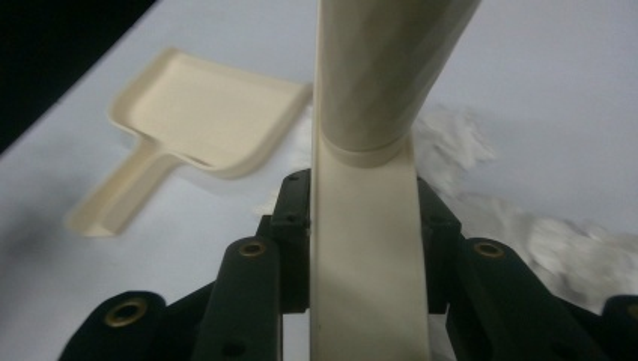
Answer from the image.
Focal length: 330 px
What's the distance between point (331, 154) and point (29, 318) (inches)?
10.4 inches
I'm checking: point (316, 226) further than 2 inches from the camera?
yes
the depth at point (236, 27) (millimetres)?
339 millimetres
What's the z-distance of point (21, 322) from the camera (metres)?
0.224 metres
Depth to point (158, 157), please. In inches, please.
9.7 inches
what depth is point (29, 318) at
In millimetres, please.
224 millimetres
